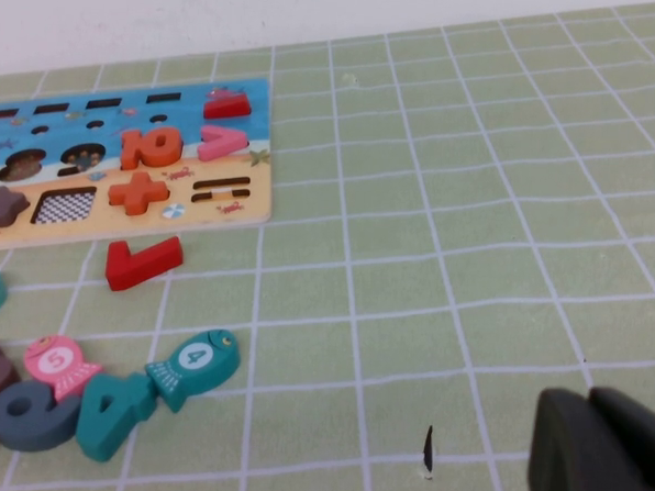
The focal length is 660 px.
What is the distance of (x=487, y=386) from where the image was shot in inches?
11.82

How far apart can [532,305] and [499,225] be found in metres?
0.068

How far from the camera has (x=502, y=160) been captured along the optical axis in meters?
0.447

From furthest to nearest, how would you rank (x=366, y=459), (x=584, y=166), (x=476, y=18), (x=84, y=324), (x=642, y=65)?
1. (x=476, y=18)
2. (x=642, y=65)
3. (x=584, y=166)
4. (x=84, y=324)
5. (x=366, y=459)

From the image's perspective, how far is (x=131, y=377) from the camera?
0.299m

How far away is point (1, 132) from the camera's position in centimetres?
51.4

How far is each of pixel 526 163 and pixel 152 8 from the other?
37.2cm

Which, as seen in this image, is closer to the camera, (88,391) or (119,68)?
(88,391)

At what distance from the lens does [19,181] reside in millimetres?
450

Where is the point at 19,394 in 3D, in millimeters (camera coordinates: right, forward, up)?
(-137, 294, -67)

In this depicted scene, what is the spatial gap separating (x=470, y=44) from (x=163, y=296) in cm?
38.3

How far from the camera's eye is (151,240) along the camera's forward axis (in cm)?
39.6

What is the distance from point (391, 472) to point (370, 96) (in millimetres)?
338

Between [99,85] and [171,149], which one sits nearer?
[171,149]

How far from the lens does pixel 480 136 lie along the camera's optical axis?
0.473 meters

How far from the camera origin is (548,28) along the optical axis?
0.614 metres

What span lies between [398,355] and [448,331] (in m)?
0.030

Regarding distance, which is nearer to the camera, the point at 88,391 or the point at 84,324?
the point at 88,391

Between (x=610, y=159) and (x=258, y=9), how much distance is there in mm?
346

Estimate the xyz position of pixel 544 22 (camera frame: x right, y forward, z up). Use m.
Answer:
(0.199, 0.623, 0.206)

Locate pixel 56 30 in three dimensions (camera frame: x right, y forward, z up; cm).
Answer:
(-24.8, 61.1, 19.8)

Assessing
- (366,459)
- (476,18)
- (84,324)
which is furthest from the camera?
(476,18)

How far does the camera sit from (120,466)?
27.7cm
